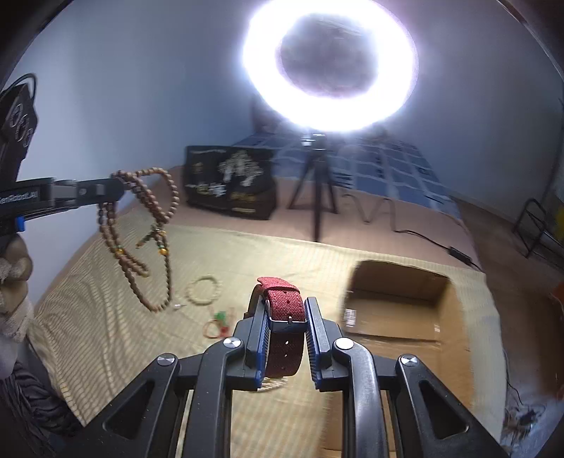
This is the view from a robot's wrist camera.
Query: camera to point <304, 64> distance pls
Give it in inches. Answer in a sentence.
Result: The distance between the lens and point <304, 64> is 10.2 inches.
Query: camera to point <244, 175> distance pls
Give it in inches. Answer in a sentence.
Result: The distance between the lens and point <244, 175> is 17.2 inches.
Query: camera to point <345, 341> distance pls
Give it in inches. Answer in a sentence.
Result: The distance between the lens and point <345, 341> is 3.1 inches.
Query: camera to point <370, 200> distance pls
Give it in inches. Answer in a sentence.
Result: The distance between the lens and point <370, 200> is 21.4 inches.
